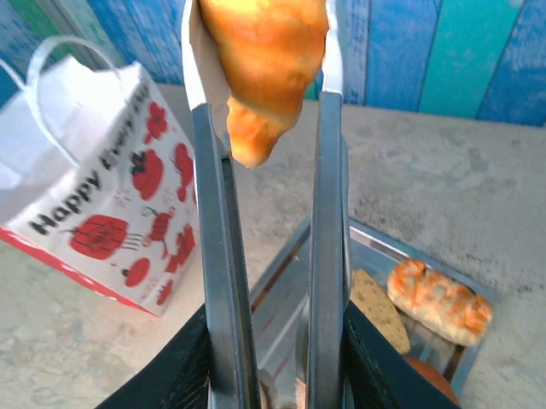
**Question:** Of the two upright gridlines in a rule-of-thirds overlay, which one, left or right, is more distant from the bun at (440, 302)?
**Answer:** Left

**Question:** If the image were wrongly displayed as its mirror image, which way would one look from the bun to find the golden-brown toy croissant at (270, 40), right or left?
**Answer:** Right

